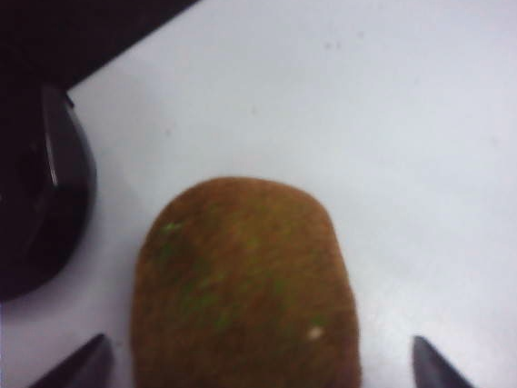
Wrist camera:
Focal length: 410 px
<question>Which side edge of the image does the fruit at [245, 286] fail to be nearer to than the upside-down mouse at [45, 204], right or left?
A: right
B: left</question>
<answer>B</answer>
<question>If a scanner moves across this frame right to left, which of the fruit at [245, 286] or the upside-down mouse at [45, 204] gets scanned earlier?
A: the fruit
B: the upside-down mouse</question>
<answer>A</answer>
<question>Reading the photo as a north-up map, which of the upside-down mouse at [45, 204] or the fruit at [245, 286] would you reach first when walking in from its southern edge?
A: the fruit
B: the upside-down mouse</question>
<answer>A</answer>
